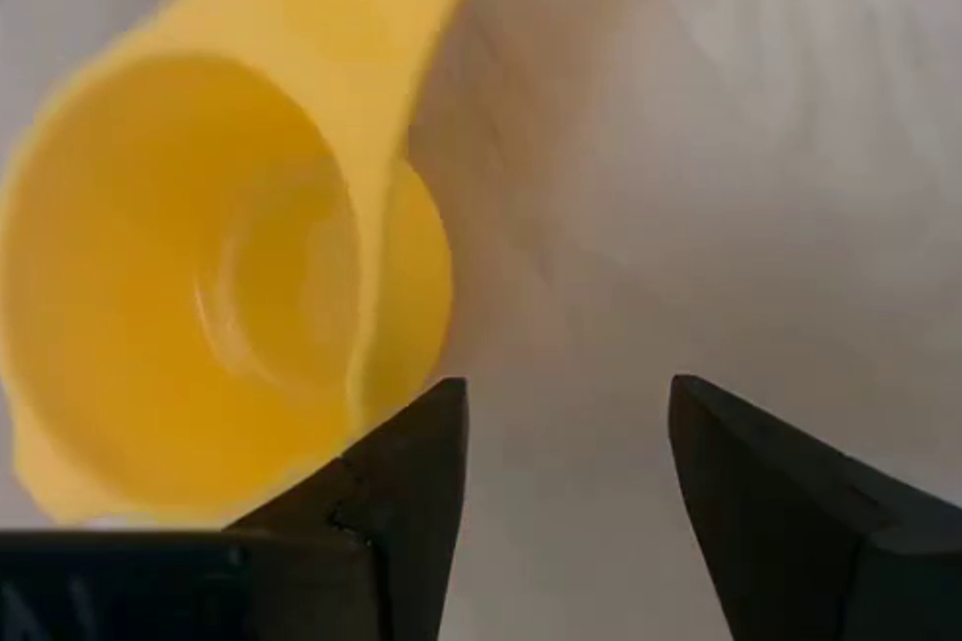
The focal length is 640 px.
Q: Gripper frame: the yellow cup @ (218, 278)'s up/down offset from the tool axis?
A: Go 0.4 in up.
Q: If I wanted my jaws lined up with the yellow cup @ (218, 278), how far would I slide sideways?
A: Roughly 2.9 in left for the yellow cup @ (218, 278).
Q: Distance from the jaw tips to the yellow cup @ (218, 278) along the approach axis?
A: 1.4 in from the fingertips.
